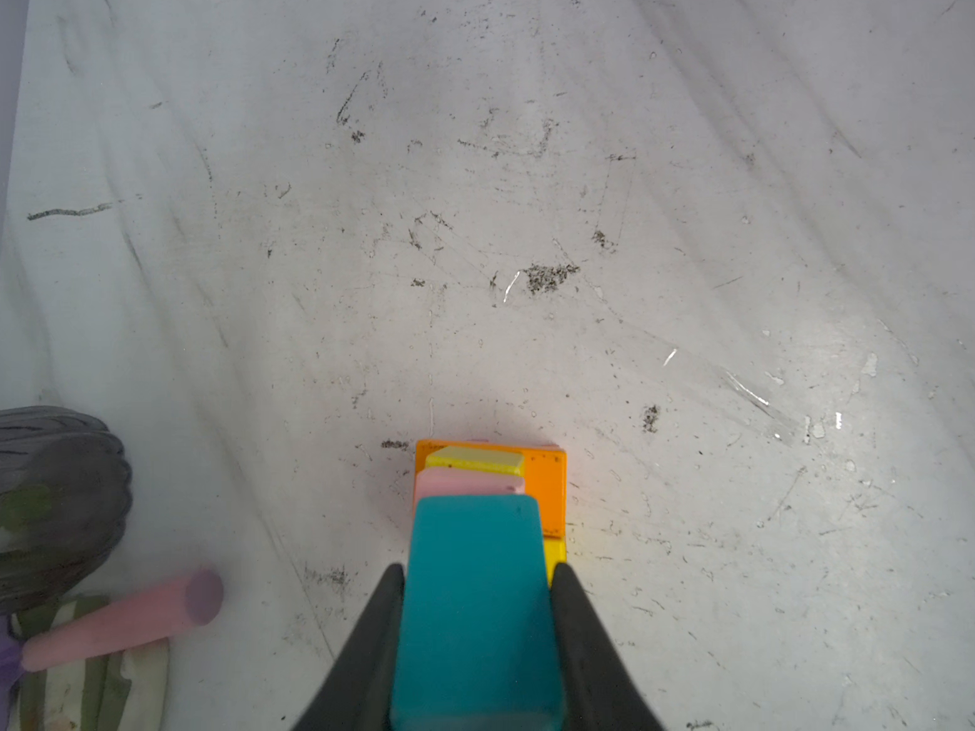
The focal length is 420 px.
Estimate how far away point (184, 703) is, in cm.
23.3
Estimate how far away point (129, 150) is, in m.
0.287
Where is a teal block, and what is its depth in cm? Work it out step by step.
Location: (476, 654)
Opposite edges: (403, 613), (551, 613)
Size in the image = 551 - 403 = 148 px
True size ≈ 2.8 cm
Distance = focal length · true size / size in the image = 420 · 2.8 / 148 = 7.9 cm
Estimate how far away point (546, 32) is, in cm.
24.0
